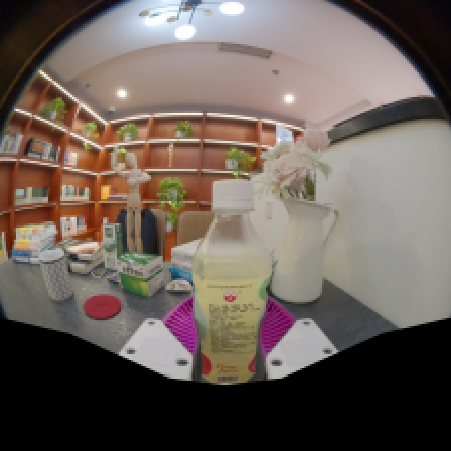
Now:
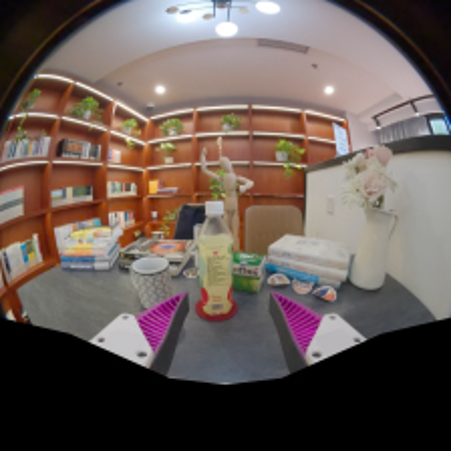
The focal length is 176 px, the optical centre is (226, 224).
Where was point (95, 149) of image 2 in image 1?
[55, 151]
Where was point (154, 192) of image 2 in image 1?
[105, 198]
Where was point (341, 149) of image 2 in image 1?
hidden
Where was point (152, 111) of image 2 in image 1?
[112, 115]
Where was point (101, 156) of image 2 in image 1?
[59, 157]
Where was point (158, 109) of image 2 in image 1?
[117, 113]
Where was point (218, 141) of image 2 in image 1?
[169, 148]
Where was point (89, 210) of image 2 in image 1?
[45, 212]
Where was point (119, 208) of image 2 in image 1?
[72, 212]
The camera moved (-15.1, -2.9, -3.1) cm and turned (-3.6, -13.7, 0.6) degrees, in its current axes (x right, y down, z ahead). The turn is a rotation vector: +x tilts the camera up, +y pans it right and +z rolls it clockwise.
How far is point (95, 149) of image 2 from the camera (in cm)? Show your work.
In image 1: (55, 151)
Lens distortion: too large to triangulate
Depth: about 143.3 cm
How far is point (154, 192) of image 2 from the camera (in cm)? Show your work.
In image 1: (105, 198)
Lens distortion: too large to triangulate
Depth: about 253.6 cm
